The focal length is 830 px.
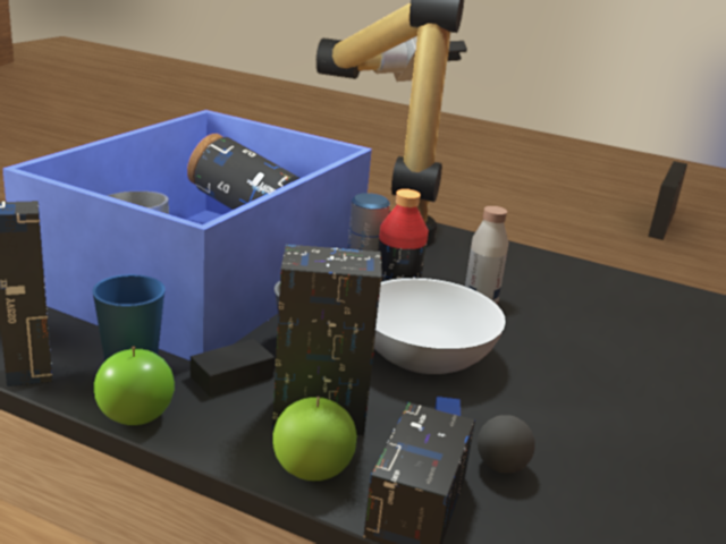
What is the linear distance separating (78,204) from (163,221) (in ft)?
0.412

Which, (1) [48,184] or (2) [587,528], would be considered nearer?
(2) [587,528]

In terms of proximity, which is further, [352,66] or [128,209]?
[352,66]

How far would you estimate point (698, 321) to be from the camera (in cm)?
118.4

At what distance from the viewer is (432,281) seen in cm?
107.7

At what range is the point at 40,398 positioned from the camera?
0.875 metres

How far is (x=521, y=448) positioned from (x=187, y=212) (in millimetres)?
751

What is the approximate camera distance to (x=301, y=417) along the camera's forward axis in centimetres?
76.7

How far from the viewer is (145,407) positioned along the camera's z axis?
81.7cm

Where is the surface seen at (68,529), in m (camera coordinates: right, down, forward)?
(-0.634, 0.556, 1.790)

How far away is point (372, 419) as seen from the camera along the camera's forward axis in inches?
35.18

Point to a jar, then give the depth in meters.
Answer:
(234, 171), 1.166 meters

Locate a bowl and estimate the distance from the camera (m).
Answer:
(435, 325), 1.072 m

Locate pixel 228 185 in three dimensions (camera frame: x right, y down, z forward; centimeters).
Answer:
(-18.9, -12.2, 116.8)

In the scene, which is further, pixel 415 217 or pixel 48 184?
pixel 415 217

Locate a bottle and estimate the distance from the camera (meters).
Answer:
(488, 254), 1.108 meters

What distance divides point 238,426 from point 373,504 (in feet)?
0.678

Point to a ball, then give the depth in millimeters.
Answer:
(506, 443), 800 millimeters

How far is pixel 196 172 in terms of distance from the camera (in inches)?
46.70

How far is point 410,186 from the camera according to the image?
1.299m

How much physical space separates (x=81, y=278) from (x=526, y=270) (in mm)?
662
